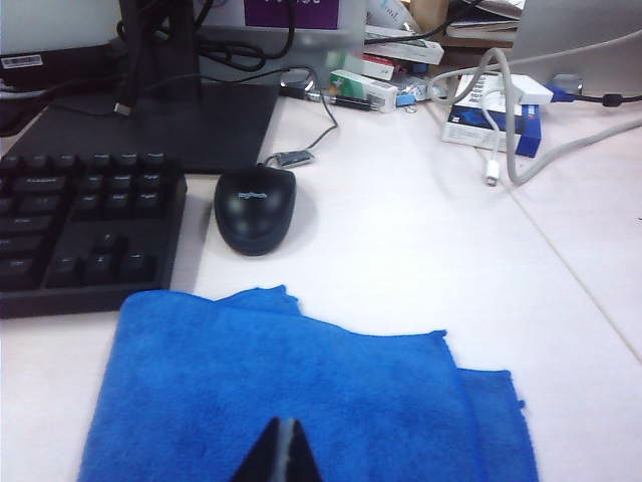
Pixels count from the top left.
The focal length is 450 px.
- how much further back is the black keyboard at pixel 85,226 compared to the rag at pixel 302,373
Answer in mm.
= 80
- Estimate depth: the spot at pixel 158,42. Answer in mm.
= 483
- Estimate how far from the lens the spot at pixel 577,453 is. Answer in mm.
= 221
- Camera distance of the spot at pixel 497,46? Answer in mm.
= 643
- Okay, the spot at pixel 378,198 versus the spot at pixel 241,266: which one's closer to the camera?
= spot at pixel 241,266
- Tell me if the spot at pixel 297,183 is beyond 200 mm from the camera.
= yes
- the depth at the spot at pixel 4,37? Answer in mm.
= 548
